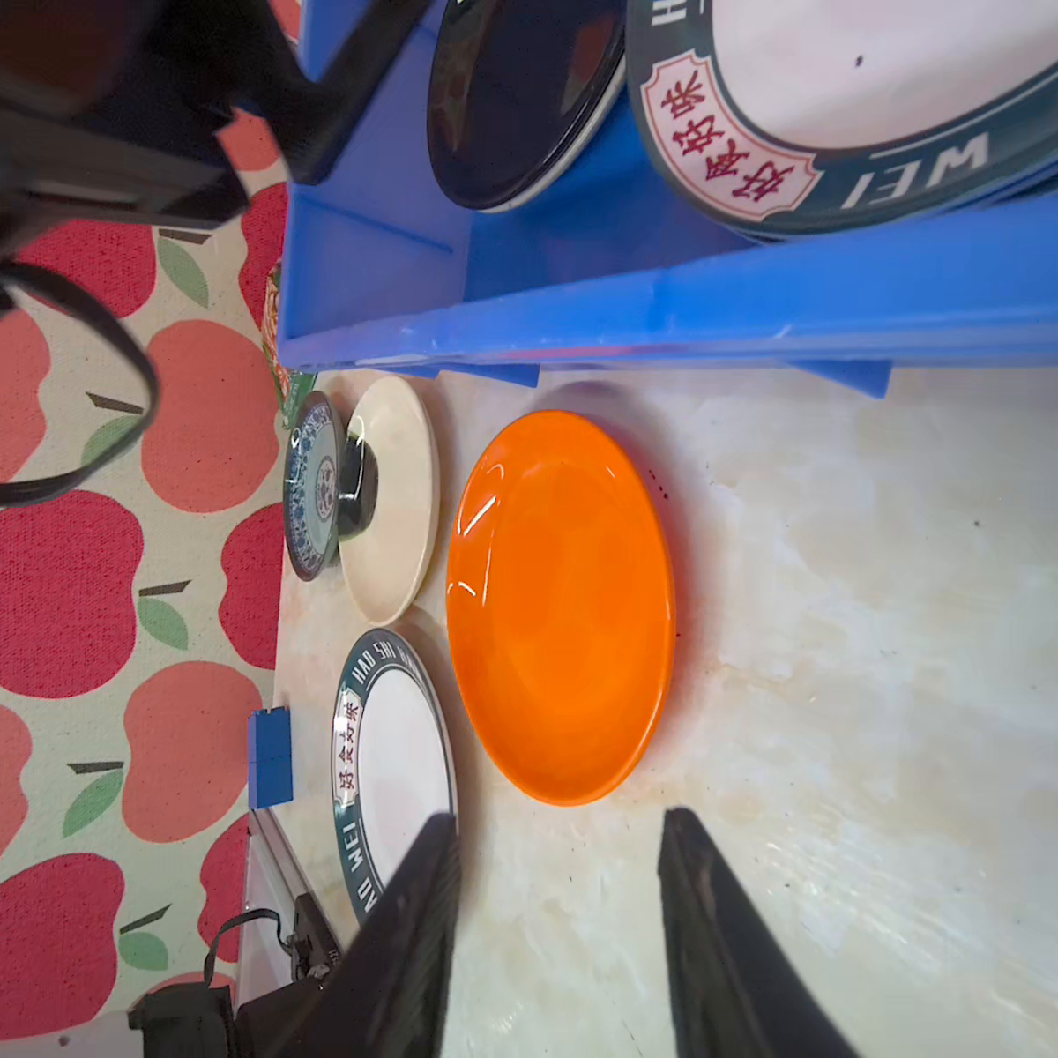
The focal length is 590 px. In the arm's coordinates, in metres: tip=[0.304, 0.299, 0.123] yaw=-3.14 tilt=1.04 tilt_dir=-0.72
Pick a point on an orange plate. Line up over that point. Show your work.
Orange plate: pixel (557, 605)
Spot straight below the gripper: (864, 737)
Offset right in the picture ~ -0.125 m
Offset up in the picture ~ 0.032 m
Picture right, in the arm's axes = (cos(yaw), sin(yaw)) = (cos(-3.14), sin(-3.14)) = (-1.000, -0.002)
Picture up, in the arm's axes = (-sin(yaw), cos(yaw)) = (0.002, -1.000)
Move = offset right * picture right + offset up * picture up = -0.125 * (-1.000, -0.002) + 0.032 * (0.002, -1.000) = (0.125, -0.032) m
Goal = tip + move = (0.304, 0.299) + (0.125, -0.032) = (0.429, 0.267) m
Distance to move = sqrt(0.125**2 + (-0.032)**2) = 0.129 m
Already lined up (within 0.02 m)? 0.129 >= 0.02, so no
